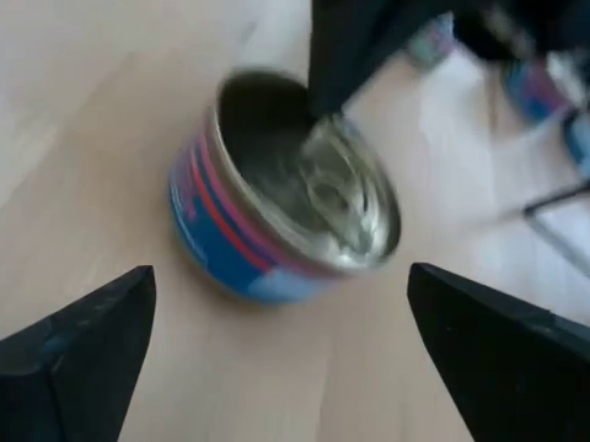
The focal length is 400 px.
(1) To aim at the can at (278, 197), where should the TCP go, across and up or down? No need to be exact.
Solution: 3mm right / 16mm up.
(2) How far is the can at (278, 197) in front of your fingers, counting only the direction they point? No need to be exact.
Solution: 34mm.
